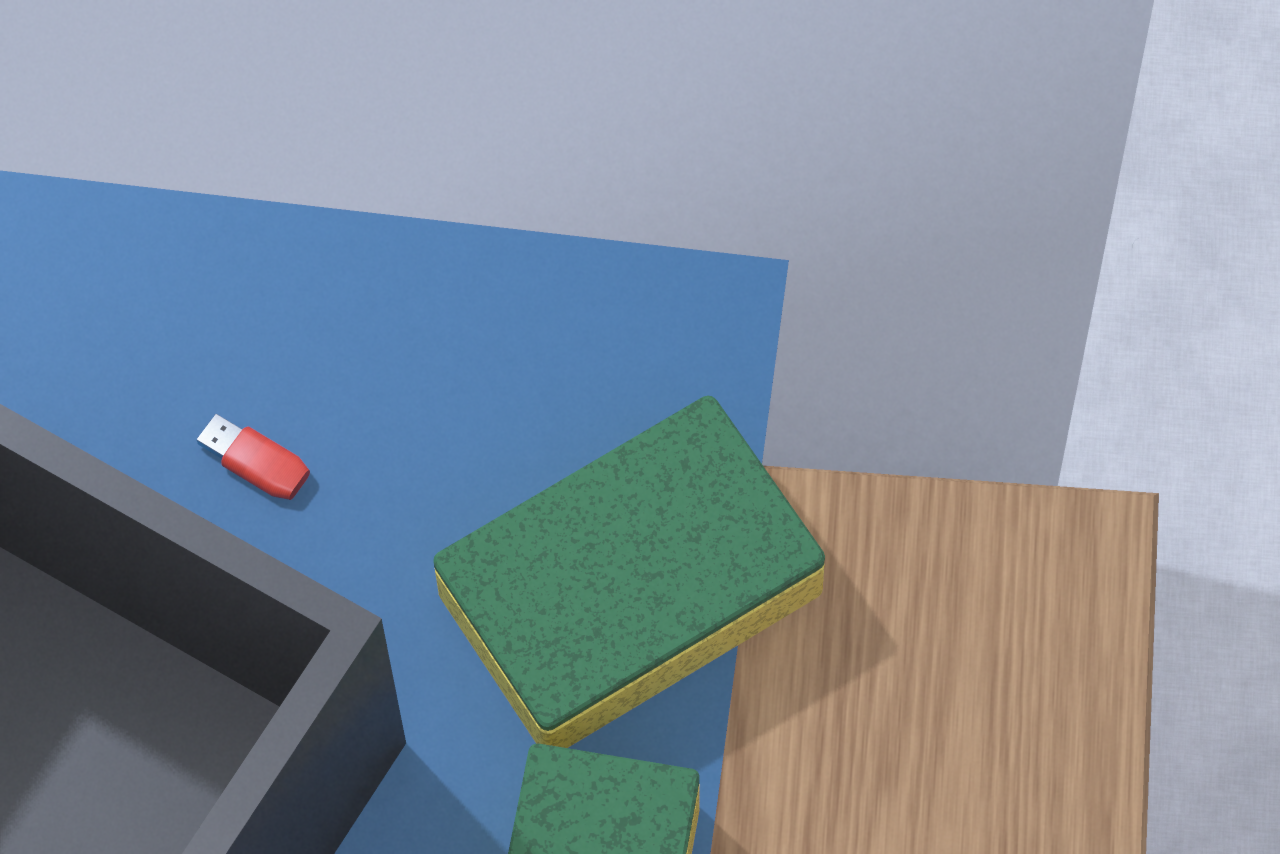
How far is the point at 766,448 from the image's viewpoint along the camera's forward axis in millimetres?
2306

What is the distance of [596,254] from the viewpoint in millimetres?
1514

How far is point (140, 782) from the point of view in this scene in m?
1.434

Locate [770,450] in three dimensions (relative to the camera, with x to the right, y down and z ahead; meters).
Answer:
(0.071, 0.013, 2.308)

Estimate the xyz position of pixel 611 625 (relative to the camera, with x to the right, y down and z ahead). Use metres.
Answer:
(-0.010, 0.067, 1.422)

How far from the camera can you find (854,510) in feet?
4.836

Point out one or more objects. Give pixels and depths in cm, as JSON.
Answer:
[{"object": "sponge", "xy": [629, 574], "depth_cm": 142.9}]

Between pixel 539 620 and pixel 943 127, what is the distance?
1.923 ft

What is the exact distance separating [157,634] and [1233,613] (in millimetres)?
1098

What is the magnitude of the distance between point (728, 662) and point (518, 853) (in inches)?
4.42

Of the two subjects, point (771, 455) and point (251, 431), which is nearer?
point (251, 431)

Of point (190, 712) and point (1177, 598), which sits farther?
point (1177, 598)

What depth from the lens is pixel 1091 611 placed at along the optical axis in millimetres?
1458

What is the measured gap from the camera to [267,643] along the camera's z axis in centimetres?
138.4

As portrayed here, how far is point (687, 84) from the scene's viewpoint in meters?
1.927

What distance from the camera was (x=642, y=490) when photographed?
144.1cm

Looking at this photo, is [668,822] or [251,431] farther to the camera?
[251,431]

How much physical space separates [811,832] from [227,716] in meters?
0.203
